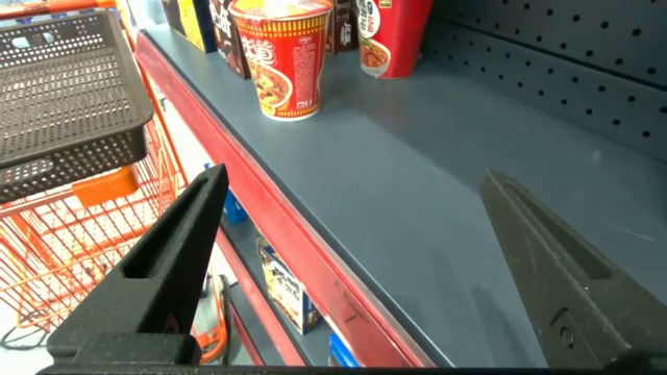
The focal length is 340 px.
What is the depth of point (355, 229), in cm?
27.4
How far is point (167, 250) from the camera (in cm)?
8.8
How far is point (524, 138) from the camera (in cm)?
35.2
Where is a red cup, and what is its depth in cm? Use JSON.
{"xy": [390, 19], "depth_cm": 39.4}
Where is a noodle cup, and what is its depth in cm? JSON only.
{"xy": [281, 25], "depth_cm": 30.1}
